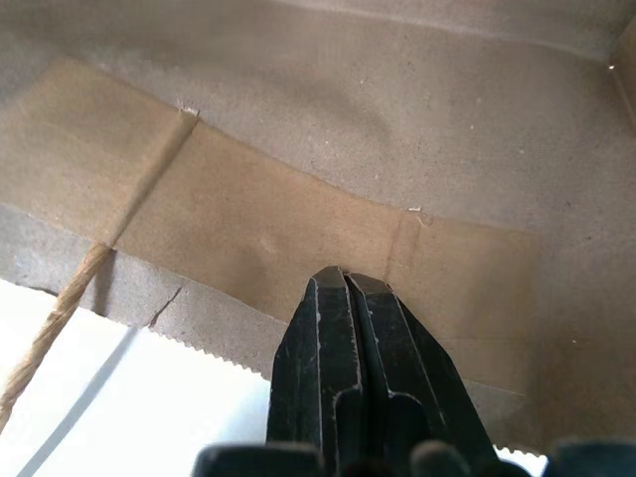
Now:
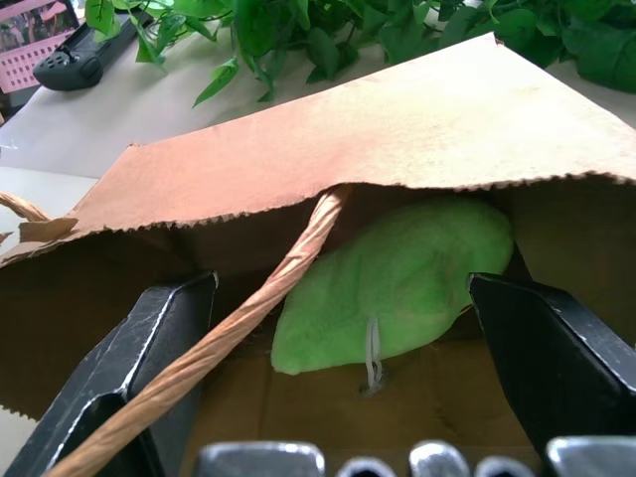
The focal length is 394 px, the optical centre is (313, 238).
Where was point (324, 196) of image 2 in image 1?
moved
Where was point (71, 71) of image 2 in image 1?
out of view
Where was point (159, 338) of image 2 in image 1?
on the gripper
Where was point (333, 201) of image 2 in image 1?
moved
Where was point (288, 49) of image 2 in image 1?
out of view
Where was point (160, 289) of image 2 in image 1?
on the gripper
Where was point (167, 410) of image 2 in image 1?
on the gripper
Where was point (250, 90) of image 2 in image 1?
out of view
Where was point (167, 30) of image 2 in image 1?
out of view
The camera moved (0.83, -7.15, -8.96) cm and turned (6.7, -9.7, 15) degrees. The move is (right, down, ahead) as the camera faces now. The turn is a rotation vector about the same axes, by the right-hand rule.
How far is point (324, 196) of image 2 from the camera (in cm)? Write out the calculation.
In image 1: it moved, so can't triangulate
Depth ≈ 8.2 cm
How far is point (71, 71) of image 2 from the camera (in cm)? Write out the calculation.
In image 1: out of view, so can't triangulate
Depth ≈ 49.5 cm
